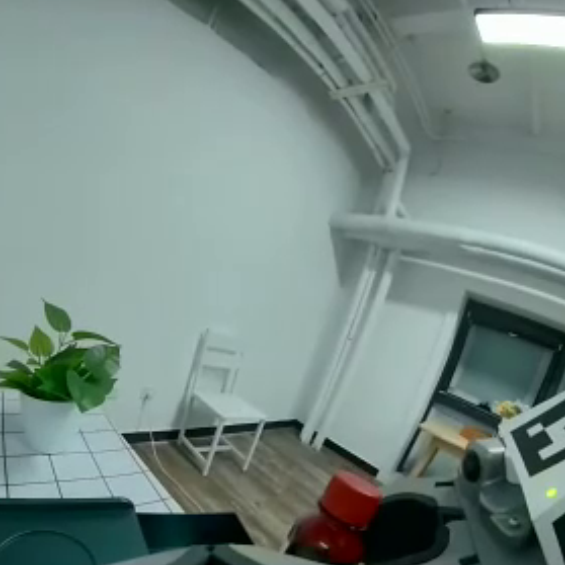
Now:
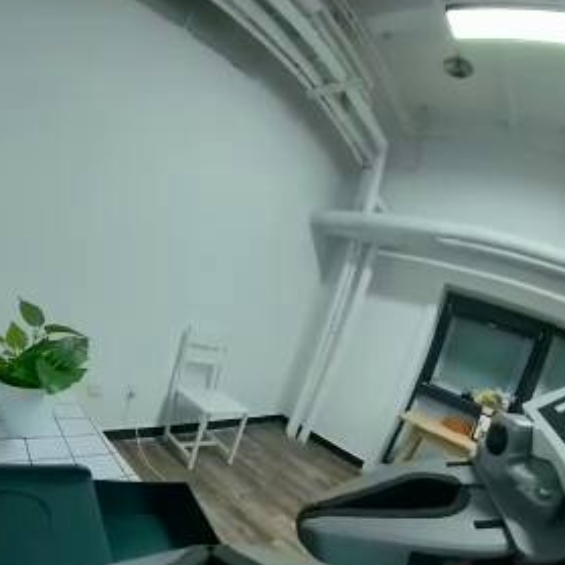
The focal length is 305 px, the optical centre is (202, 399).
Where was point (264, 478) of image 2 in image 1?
[279, 486]
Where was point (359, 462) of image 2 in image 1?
[374, 471]
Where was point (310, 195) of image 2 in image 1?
[331, 198]
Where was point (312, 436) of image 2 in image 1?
[327, 443]
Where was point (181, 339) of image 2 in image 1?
[198, 341]
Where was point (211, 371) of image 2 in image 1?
[228, 375]
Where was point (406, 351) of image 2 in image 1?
[424, 359]
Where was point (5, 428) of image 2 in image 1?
[26, 442]
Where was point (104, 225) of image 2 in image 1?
[123, 224]
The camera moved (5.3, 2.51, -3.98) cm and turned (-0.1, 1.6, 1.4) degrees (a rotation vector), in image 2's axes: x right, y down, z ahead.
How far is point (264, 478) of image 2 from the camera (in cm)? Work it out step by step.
Same point in image 1: (279, 486)
Lens distortion: small
With the camera's turn undone = (279, 486) rotated by (0.1, -1.6, -1.4) degrees = (272, 483)
Disparity in x = 272 - 264 = 8 px, too small to triangulate
Estimated depth ~ 210.8 cm
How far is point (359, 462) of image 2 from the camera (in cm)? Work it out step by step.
Same point in image 1: (374, 471)
Lens distortion: too large to triangulate
Estimated depth ~ 264.8 cm
